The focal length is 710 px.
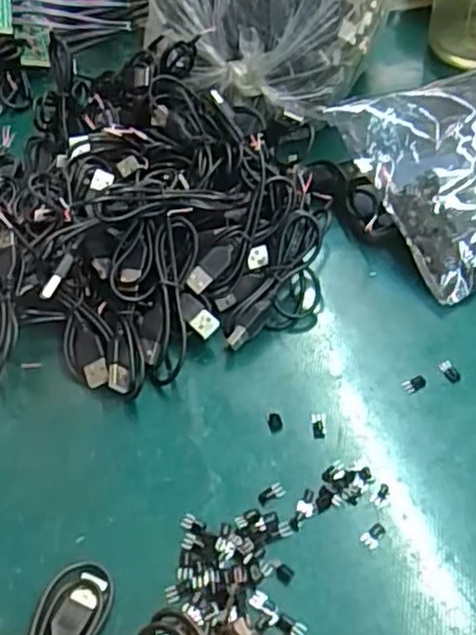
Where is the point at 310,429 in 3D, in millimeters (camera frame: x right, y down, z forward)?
(37, 56, 371)

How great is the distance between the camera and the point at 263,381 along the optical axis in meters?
0.393

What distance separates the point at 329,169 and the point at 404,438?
19.6 cm

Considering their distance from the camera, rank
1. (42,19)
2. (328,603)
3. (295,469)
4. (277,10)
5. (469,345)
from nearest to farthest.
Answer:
(328,603) < (295,469) < (469,345) < (277,10) < (42,19)

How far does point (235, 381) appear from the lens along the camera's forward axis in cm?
39.5

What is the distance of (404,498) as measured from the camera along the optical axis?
349mm

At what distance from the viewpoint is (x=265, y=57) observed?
0.455 meters

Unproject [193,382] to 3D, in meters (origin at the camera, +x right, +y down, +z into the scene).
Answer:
(-0.024, 0.035, 0.394)

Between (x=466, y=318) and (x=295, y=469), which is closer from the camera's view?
(x=295, y=469)

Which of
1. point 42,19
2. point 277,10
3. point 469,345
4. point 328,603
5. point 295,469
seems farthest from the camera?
point 42,19

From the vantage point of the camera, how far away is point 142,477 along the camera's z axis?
0.358 meters

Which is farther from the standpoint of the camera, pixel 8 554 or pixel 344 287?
pixel 344 287

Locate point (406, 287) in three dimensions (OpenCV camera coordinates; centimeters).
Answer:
(10.2, -1.9, 43.1)

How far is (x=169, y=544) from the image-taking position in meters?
0.334

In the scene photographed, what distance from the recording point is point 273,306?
1.344ft

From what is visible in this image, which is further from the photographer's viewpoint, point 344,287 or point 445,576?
point 344,287

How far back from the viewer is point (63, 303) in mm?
401

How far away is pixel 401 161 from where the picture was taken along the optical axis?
45.5 centimetres

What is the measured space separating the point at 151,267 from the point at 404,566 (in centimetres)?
19.3

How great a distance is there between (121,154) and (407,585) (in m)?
0.291

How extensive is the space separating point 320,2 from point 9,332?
0.281 meters

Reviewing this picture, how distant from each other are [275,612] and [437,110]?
301 millimetres

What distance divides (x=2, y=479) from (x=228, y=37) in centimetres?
29.9
